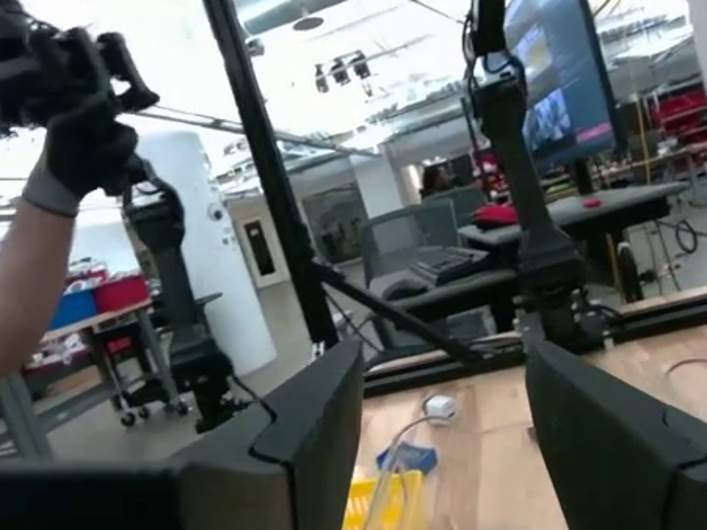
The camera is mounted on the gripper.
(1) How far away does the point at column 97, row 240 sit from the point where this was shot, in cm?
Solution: 461.9
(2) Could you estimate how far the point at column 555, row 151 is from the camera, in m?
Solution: 1.251
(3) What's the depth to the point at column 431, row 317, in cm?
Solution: 123.4
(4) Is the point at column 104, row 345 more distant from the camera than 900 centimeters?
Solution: No.
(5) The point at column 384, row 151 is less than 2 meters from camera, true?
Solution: No.
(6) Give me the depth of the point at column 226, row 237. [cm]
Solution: 462.8
